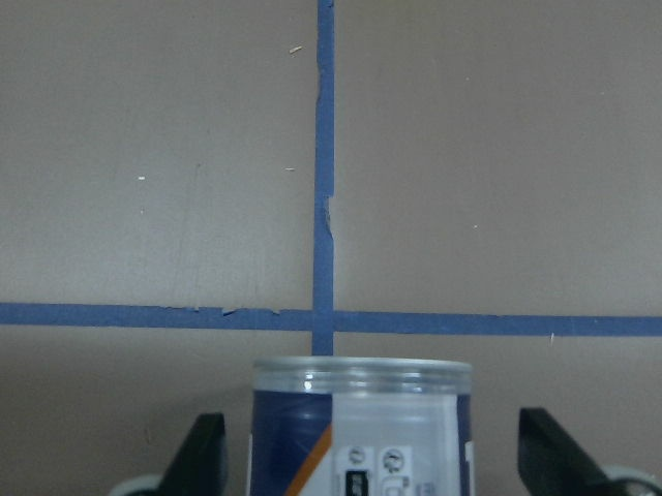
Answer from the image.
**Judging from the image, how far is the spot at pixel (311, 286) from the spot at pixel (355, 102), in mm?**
102 millimeters.

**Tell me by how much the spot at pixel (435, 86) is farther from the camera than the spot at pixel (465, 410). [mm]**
62 millimeters.

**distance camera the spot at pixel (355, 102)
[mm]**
251 millimeters.

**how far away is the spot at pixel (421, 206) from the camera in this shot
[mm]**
234 millimeters.

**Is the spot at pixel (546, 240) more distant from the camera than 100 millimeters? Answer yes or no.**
Yes.

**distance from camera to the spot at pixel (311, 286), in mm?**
219 millimeters.

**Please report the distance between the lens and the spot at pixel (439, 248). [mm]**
227 millimeters.

